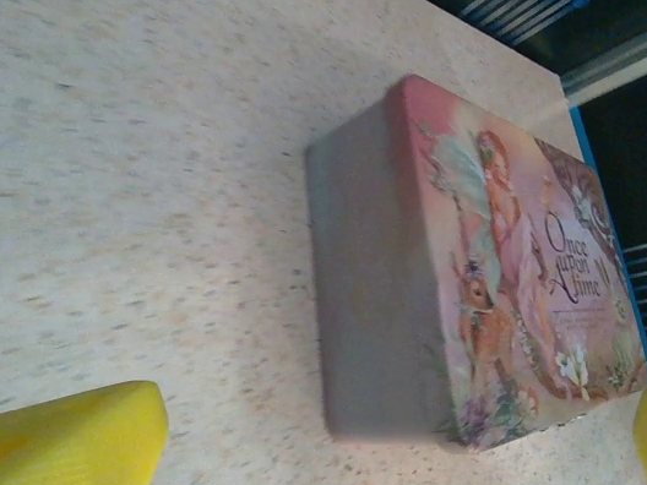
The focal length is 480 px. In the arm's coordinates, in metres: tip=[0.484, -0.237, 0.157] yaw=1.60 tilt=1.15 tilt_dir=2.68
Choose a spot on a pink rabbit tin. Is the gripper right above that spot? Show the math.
Pink rabbit tin: pixel (478, 325)
Spot straight below the gripper: (133, 434)
Error right in the image ≈ 0.108 m
Error up in the image ≈ 0.049 m
Image right, in the arm's axes = (cos(yaw), sin(yaw)) = (cos(1.60), sin(1.60)) = (-0.029, 1.000)
Image up, in the arm's axes = (-sin(yaw), cos(yaw)) = (-1.000, -0.029)
Move = error right × image right + error up × image up = 0.108 × (-0.029, 1.000) + 0.049 × (-1.000, -0.029) = (-0.052, 0.107) m
Goal = tip + move = (0.484, -0.237) + (-0.052, 0.107) = (0.432, -0.130) m
Length of the move = √((-0.052)² + 0.107²) = 0.119 m
Lined up (within 0.02 m)? 0.119 ≥ 0.02, so no
